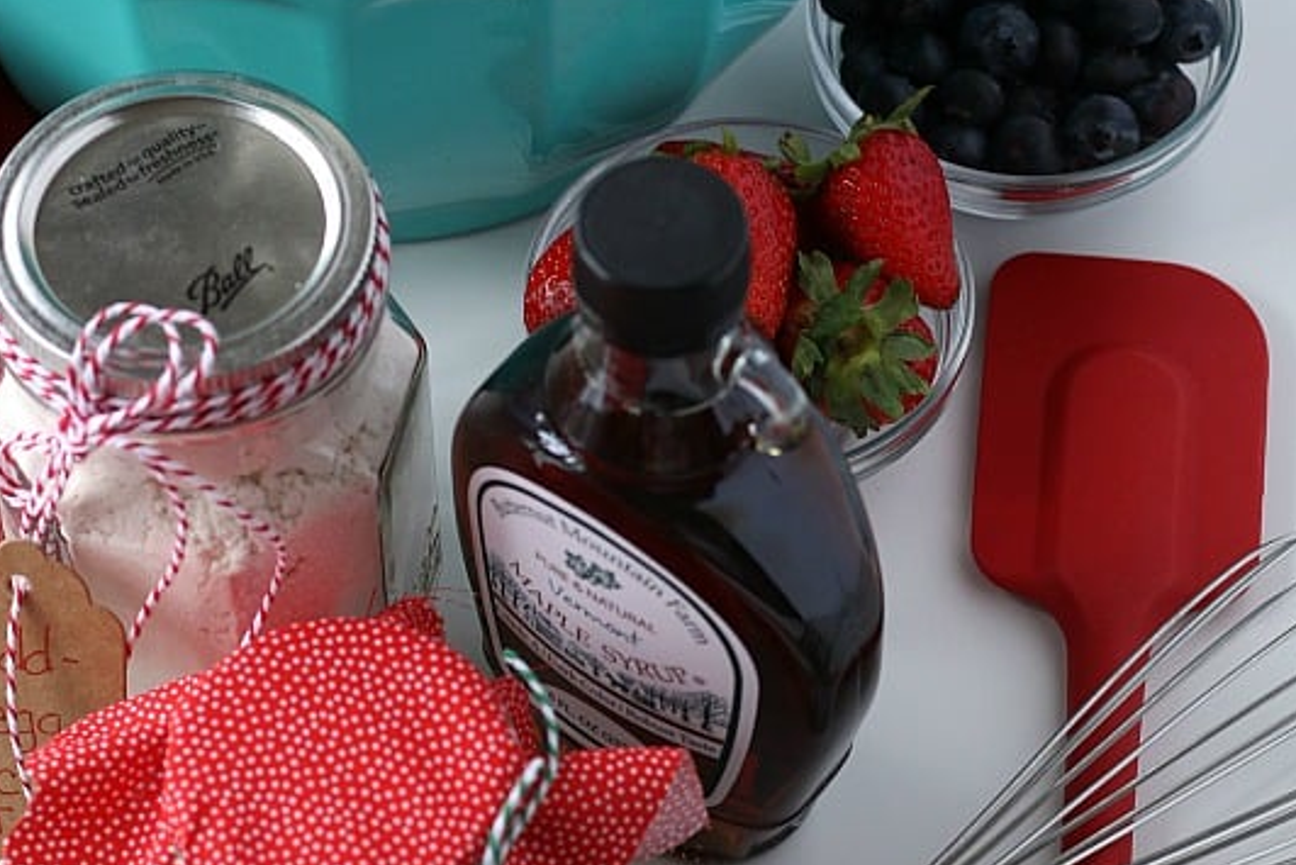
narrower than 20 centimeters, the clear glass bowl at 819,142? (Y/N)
Y
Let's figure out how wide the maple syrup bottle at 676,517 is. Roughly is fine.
Roughly 7 centimeters
